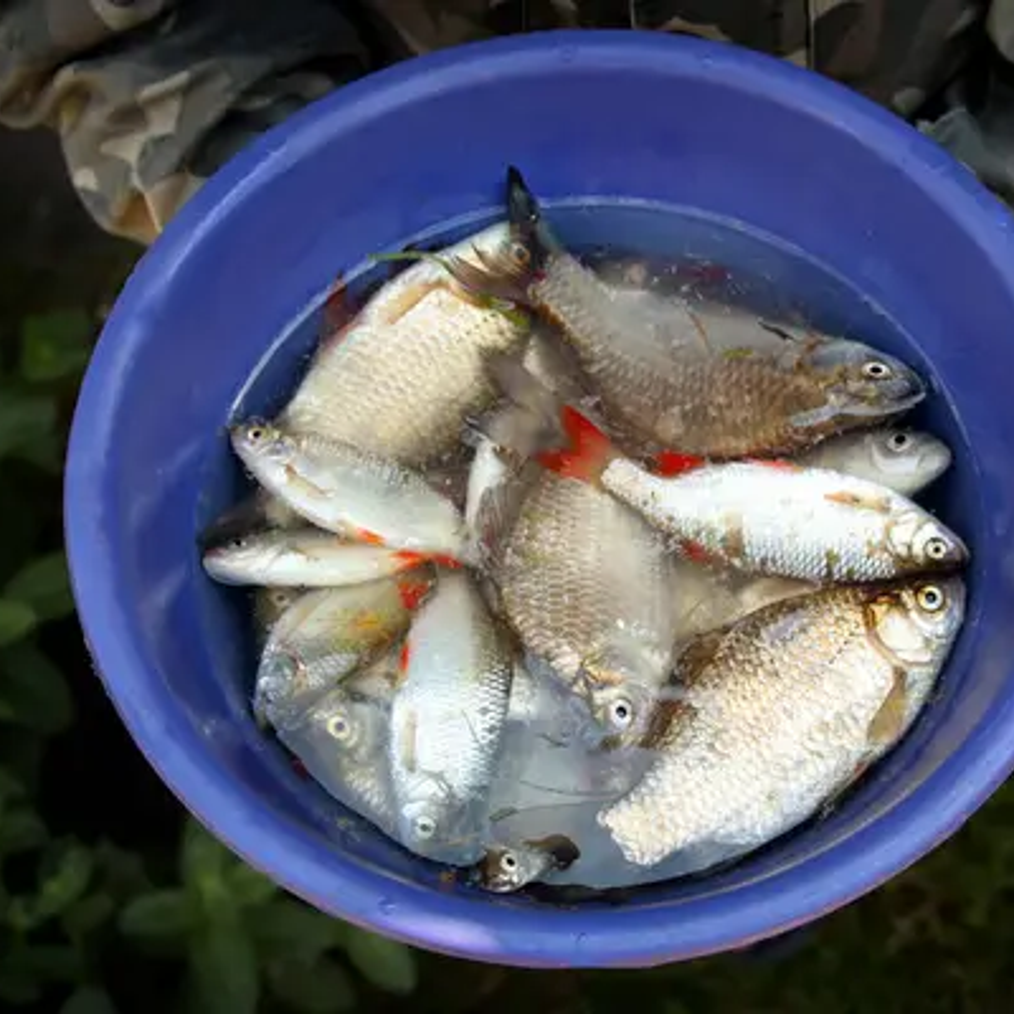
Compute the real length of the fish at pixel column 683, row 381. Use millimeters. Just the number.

170

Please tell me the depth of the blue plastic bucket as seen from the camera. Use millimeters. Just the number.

850

